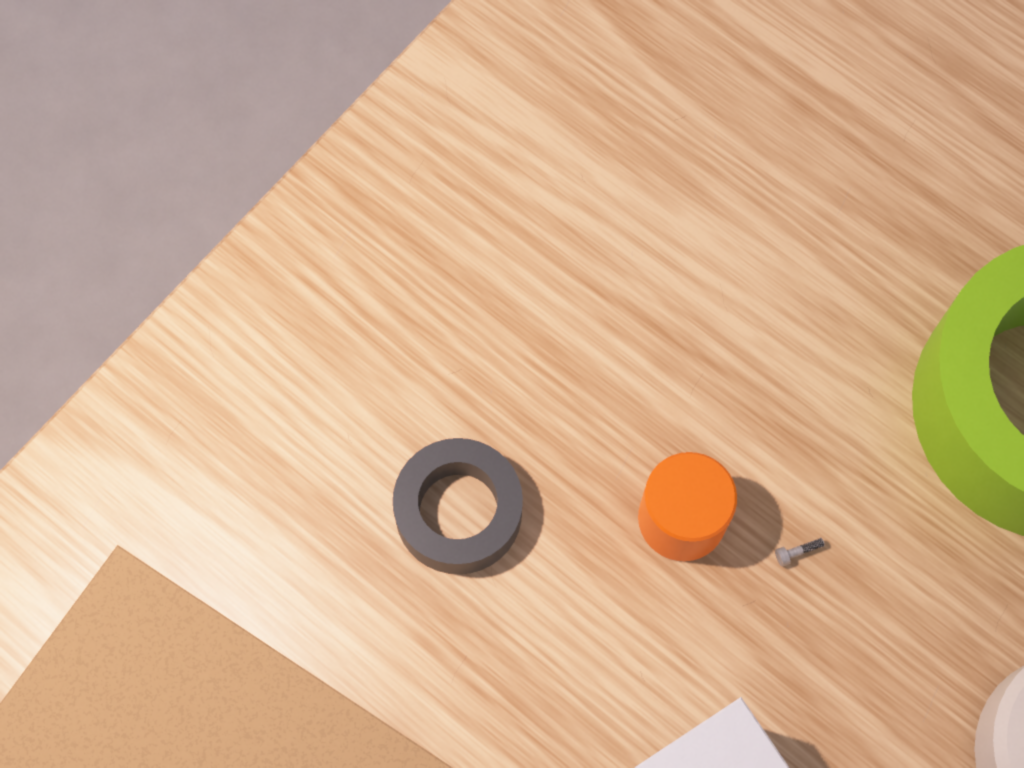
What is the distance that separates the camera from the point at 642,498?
0.689m

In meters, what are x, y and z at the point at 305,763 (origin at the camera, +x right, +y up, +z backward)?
(-0.078, -0.143, -0.650)

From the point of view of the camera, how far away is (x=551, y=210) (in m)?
0.755

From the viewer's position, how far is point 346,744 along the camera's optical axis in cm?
65.2

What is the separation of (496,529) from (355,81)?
1.090 m

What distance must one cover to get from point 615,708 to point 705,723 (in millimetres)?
62

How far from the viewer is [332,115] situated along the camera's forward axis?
66.73 inches

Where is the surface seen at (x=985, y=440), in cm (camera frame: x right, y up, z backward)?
(18.4, -2.2, -67.2)

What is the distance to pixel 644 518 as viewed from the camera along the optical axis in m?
0.688

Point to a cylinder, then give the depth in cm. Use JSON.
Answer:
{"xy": [687, 506], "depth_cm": 67.4}

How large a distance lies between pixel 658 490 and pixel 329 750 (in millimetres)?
161

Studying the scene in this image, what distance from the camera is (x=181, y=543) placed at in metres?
0.705

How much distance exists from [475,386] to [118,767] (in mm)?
211

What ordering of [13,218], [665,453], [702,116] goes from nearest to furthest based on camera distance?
[665,453]
[702,116]
[13,218]

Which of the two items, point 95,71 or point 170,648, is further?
point 95,71

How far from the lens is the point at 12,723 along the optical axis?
65.4 centimetres

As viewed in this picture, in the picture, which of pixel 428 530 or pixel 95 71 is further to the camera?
pixel 95 71

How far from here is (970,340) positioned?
0.685 metres
